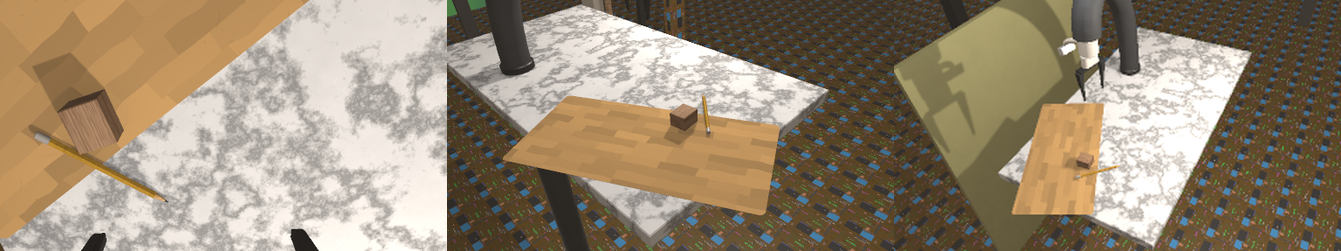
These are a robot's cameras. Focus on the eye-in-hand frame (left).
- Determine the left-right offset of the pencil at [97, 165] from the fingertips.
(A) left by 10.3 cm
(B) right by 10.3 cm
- A
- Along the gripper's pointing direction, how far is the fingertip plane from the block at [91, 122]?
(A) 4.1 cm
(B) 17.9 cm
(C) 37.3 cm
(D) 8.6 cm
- B
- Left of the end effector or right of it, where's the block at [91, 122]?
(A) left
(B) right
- A
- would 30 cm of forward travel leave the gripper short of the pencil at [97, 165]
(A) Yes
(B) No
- B
